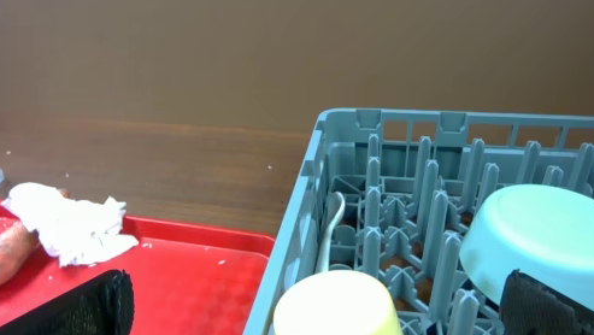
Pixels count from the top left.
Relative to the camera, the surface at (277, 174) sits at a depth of 52.7 centimetres.
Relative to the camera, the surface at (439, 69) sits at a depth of 55.0 centimetres.
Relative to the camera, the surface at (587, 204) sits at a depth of 27.5 centimetres.
